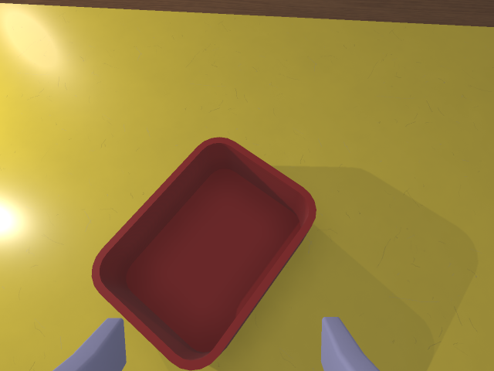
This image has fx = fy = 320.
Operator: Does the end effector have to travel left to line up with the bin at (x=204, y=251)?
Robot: yes
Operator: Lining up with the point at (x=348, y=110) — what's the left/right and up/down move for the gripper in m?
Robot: right by 0.143 m; up by 0.116 m
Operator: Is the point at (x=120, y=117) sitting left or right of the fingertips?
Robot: left
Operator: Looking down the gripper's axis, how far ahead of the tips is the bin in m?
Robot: 0.227 m
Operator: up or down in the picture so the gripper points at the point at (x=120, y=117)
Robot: up
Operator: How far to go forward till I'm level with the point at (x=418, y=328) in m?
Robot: 0.186 m
